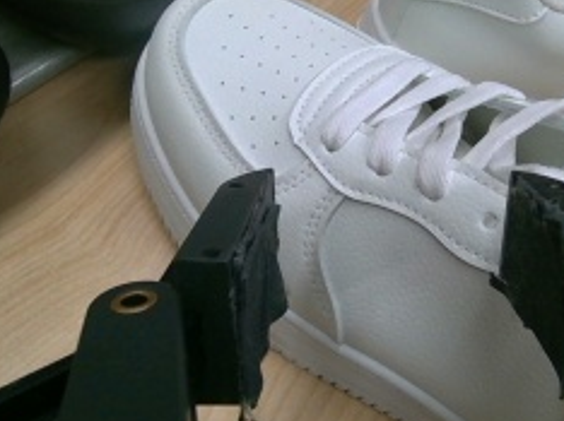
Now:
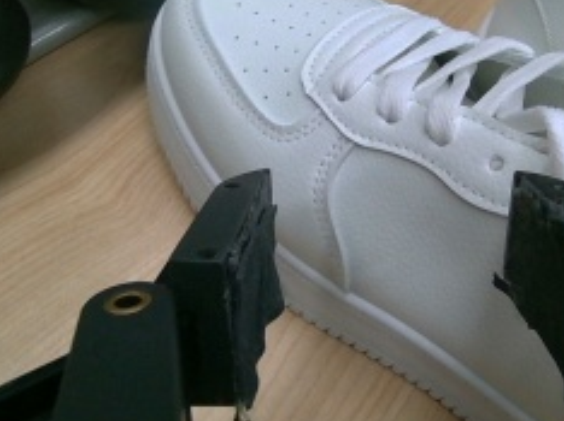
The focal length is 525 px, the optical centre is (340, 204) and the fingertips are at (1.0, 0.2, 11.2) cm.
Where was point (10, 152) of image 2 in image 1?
out of view
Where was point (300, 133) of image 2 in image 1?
[288, 184]
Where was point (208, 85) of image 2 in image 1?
[194, 133]
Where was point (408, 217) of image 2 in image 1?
[401, 272]
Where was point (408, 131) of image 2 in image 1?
[399, 184]
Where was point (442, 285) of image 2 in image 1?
[435, 338]
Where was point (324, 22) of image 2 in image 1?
[312, 66]
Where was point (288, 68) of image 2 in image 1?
[275, 116]
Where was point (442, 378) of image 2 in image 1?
out of view
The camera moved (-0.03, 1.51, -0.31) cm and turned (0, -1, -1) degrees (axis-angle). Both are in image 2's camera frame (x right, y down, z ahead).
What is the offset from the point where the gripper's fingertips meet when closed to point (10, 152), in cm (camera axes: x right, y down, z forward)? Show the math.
In image 1: out of view, so can't triangulate
Depth by eye: about 19.1 cm
Right of the camera = (x - centre x) * depth / focal length = (10 - 340) * 19.1 / 525 = -12.0 cm
Down from the camera = (y - centre y) * depth / focal length = (152 - 204) * 19.1 / 525 = -1.9 cm
Offset = (right, down, depth) - fingertips = (-12.0, -1.9, 19.1) - (1.0, 0.2, 11.2) = (-13.0, -2.1, 7.9) cm
If I closed now, would that point be between the fingertips? no
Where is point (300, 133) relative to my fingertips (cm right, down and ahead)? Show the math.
In image 1: (288, 184)
Lens distortion: small
With the camera's turn undone = (288, 184) rotated by (0, 1, 1) degrees = (298, 183)
Shift in y = 183 - 133 = 50 px
Pixels from centre = 183 - 204 = -21 px
Depth = (focal length * move down - pixels from centre * move ahead) / shift = (525 * 1.51 - (-21) * (-0.31)) / 50 = (792.75 - 6.51) / 50 = 786.24 / 50 = 15.7 cm
Right of the camera = (x - centre x) * depth / focal length = (300 - 340) * 15.7 / 525 = -1.2 cm
Down from the camera = (y - centre y) * depth / focal length = (133 - 204) * 15.7 / 525 = -2.1 cm
Offset = (right, down, depth) - fingertips = (-1.2, -2.1, 15.7) - (1.0, 0.2, 11.2) = (-2.2, -2.3, 4.5) cm
If I closed now, would that point be between the fingertips? no
